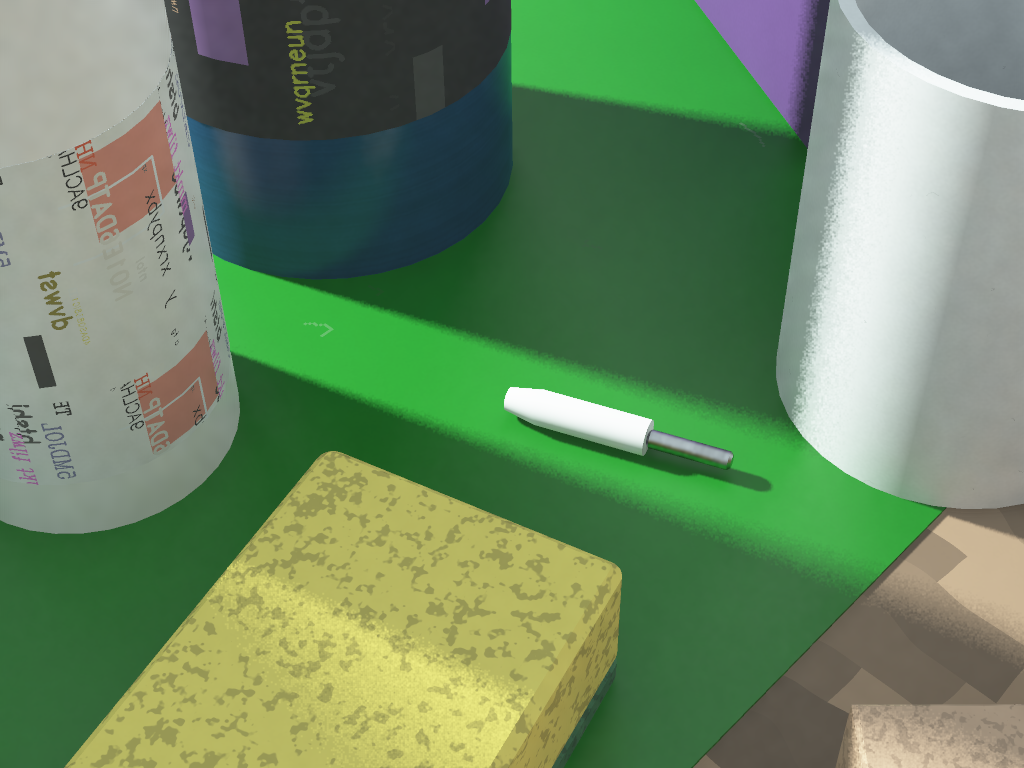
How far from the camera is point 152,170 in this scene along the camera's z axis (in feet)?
0.914

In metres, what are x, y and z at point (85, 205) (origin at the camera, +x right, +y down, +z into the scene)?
(-0.071, -0.030, 0.270)

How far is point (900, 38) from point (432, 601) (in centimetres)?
14.8

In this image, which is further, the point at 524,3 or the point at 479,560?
the point at 524,3

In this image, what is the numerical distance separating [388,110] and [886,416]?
0.122m

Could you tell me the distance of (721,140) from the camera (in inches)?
16.15

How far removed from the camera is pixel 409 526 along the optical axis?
281mm

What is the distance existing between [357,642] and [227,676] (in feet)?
0.070

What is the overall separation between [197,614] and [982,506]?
0.516 ft

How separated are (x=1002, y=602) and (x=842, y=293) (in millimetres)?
67

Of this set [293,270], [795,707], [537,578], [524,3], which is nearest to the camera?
[537,578]

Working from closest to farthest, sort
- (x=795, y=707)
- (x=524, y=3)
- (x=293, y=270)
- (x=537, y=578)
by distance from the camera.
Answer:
1. (x=537, y=578)
2. (x=795, y=707)
3. (x=293, y=270)
4. (x=524, y=3)

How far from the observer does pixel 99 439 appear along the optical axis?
306 mm

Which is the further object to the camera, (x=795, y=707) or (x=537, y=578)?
(x=795, y=707)

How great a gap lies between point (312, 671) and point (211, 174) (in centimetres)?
14.2

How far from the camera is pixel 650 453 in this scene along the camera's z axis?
33.6 cm

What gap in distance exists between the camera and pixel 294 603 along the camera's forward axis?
27.0 cm

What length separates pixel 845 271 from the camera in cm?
30.2

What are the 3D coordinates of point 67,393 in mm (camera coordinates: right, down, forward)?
(-81, 2, 295)

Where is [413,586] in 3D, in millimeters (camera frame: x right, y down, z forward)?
(-17, 34, 272)

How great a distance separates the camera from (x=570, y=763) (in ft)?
0.936

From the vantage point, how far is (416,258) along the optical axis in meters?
0.378
